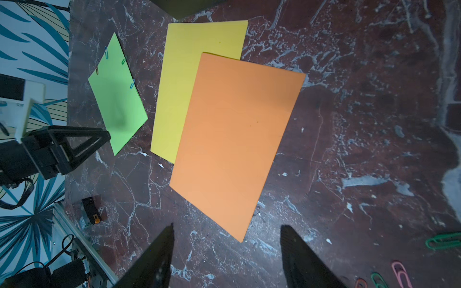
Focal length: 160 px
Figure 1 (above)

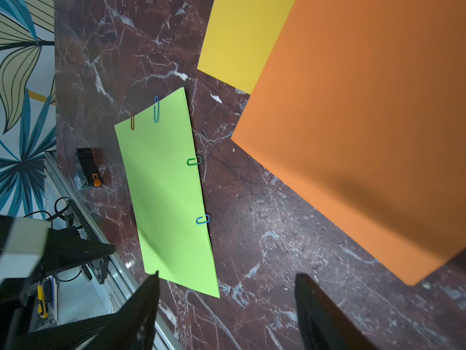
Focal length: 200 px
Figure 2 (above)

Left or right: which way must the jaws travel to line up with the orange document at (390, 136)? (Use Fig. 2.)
right
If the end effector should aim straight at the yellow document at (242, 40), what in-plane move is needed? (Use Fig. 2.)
right by 0 inches and up by 4 inches
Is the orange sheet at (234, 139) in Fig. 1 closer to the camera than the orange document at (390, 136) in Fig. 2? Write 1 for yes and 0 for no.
0
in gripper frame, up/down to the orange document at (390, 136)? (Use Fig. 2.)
up by 2 inches
